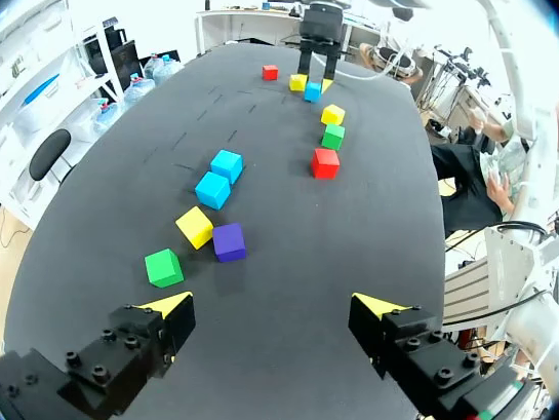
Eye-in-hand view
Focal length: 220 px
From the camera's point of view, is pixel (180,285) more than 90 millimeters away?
Yep

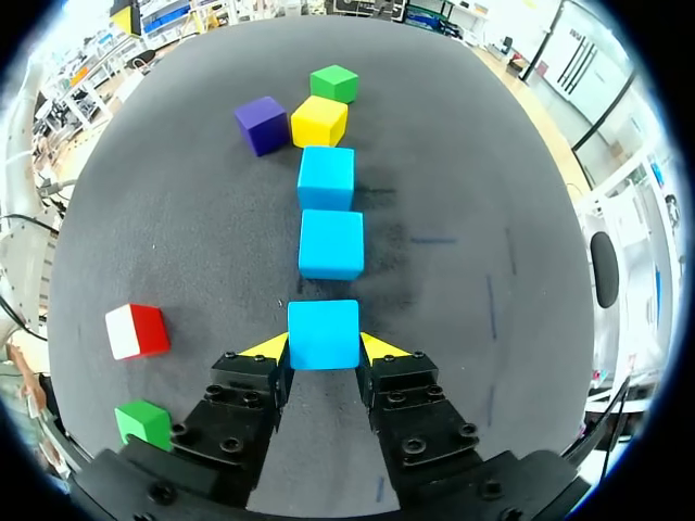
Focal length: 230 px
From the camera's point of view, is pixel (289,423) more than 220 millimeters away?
Nope

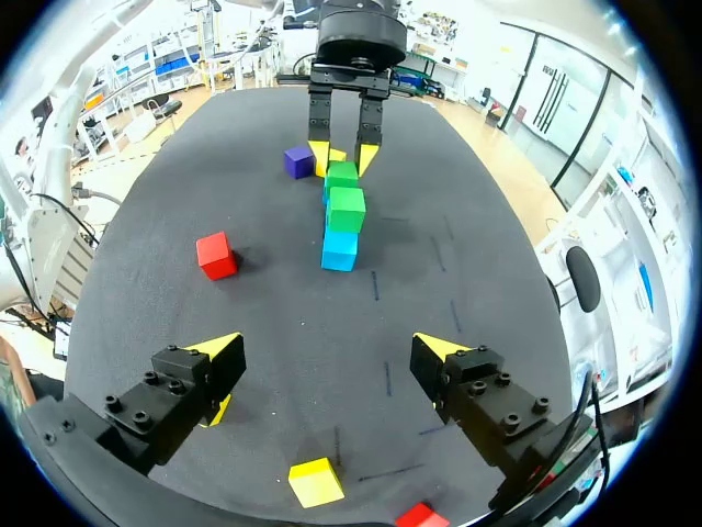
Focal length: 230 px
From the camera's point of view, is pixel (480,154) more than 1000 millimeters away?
Yep

